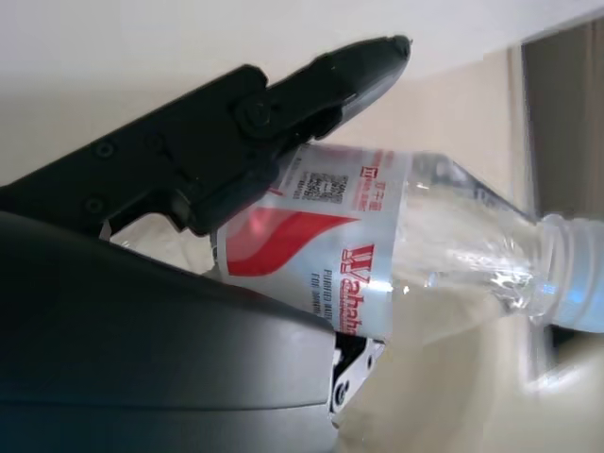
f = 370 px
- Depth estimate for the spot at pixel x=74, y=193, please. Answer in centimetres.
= 6.8
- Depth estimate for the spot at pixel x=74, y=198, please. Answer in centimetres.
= 6.8
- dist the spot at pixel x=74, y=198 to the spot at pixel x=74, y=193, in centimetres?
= 0.1
